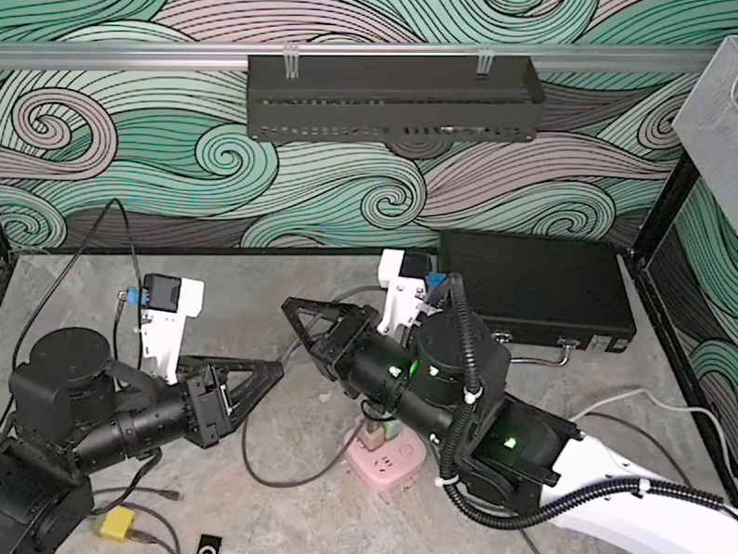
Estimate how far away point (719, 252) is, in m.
1.065
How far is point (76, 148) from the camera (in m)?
1.108
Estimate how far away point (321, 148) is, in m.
1.103
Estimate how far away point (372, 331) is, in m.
0.607
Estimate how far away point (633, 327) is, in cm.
105.1
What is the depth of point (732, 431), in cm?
103.5
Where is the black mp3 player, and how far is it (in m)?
(208, 553), 0.873 m
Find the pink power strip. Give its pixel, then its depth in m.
(388, 468), 0.931 m
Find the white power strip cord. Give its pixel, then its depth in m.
(735, 480), 0.982 m
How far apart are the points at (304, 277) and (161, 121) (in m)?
0.362
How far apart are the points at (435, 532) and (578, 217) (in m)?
0.663
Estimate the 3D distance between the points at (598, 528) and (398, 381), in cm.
18.6
